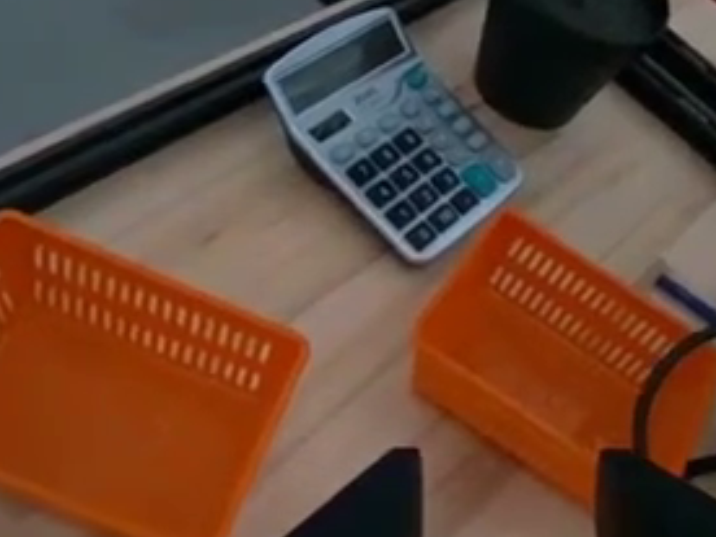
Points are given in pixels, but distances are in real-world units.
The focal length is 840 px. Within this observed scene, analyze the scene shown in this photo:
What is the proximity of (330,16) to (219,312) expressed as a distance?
27.4cm

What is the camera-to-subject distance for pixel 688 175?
618 millimetres

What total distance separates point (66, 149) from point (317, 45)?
158 millimetres

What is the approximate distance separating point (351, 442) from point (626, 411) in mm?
168

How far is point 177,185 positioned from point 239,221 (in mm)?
41

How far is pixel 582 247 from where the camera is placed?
54.8 centimetres

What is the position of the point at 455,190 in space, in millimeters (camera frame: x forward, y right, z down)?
(526, 62, -48)

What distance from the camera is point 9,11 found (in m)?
1.631

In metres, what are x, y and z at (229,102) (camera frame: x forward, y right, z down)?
(0.529, -0.076, -0.099)

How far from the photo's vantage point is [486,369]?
47.0 centimetres

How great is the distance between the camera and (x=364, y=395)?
44.7 centimetres

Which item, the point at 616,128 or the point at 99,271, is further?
the point at 616,128

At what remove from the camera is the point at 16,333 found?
1.377 ft

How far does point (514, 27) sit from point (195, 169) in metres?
0.218

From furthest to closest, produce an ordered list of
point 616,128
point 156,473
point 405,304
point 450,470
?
point 616,128 → point 405,304 → point 450,470 → point 156,473

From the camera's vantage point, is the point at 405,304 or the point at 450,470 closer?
the point at 450,470

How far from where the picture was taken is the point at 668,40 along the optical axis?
0.669 m

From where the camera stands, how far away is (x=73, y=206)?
47.2cm

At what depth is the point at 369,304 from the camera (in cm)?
48.1

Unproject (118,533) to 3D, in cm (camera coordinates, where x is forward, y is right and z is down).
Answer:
(33.4, -9.4, 10.5)

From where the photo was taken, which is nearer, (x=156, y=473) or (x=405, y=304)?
(x=156, y=473)

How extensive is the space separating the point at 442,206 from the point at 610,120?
0.636ft

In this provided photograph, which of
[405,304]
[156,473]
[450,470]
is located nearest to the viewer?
[156,473]
